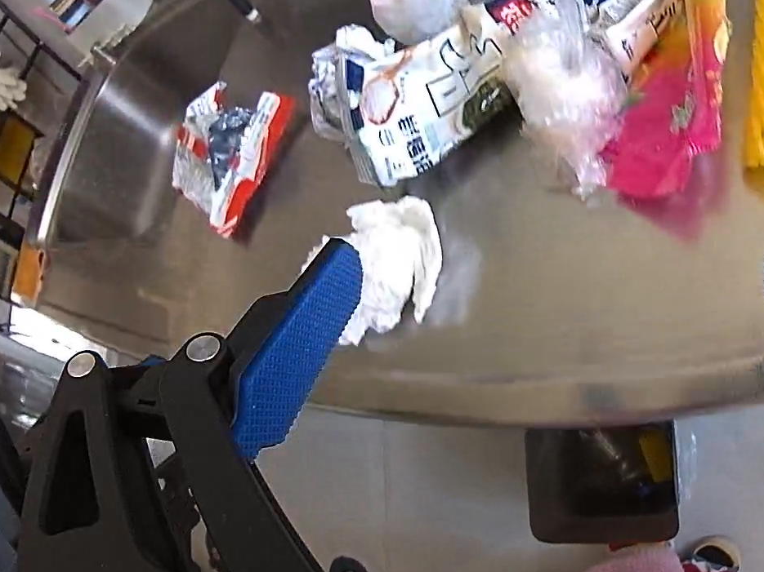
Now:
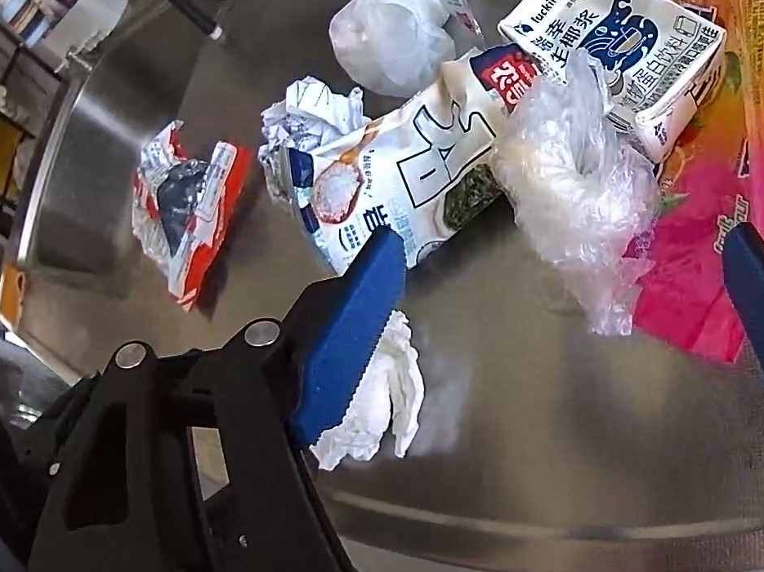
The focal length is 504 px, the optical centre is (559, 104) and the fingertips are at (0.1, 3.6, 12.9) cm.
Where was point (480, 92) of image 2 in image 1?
[492, 25]
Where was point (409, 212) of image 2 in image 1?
[435, 121]
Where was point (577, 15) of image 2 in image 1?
out of view
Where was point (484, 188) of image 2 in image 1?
[494, 96]
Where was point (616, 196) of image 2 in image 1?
[591, 80]
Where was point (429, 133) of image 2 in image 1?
[451, 61]
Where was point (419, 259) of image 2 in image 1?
[442, 157]
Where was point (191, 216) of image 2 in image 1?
[235, 157]
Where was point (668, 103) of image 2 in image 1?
[632, 23]
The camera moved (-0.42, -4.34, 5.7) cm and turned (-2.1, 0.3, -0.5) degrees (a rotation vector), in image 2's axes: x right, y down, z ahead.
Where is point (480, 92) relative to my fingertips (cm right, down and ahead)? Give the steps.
Match in image 1: (492, 25)
Lens distortion: small
Corrected for the turn = (492, 25) rotated by (2.1, -0.3, 0.5) degrees = (490, 5)
Disparity in y = 5 − 92 = -87 px
Pixels from centre = 5 − 104 = -99 px
Depth = (focal length × move down − pixels from centre × move ahead) / disparity = (504 × (-4.34) − (-99) × 5.7) / (-87) = (-2187.36 − (-564.3)) / (-87) = -1623.06 / (-87) = 18.7 cm
Right of the camera = (x − centre x) × depth / focal length = (480 − 559) × 18.7 / 504 = -2.9 cm
Down from the camera = (y − centre y) × depth / focal length = (92 − 104) × 18.7 / 504 = -0.4 cm
Offset = (right, down, depth) − fingertips = (-2.9, -0.4, 18.7) − (0.1, 3.6, 12.9) = (-3.0, -4.0, 5.8) cm
If I closed now, would that point be between the fingertips? no
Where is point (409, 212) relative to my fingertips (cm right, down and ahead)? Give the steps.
Match in image 1: (435, 121)
Lens distortion: small
Corrected for the turn = (435, 121) rotated by (2.1, -0.3, 0.5) degrees = (432, 101)
Disparity in y = 101 − 212 = -111 px
Pixels from centre = 101 − 104 = -3 px
Depth = (focal length × move down − pixels from centre × move ahead) / disparity = (504 × (-4.34) − (-3) × 5.7) / (-111) = (-2187.36 − (-17.1)) / (-111) = -2170.26 / (-111) = 19.6 cm
Right of the camera ≈ -6.1 cm
Down from the camera ≈ 4.4 cm
Offset = (right, down, depth) − fingertips = (-6.1, 4.4, 19.6) − (0.1, 3.6, 12.9) = (-6.2, 0.8, 6.7) cm
If I closed now, would that point be between the fingertips? no
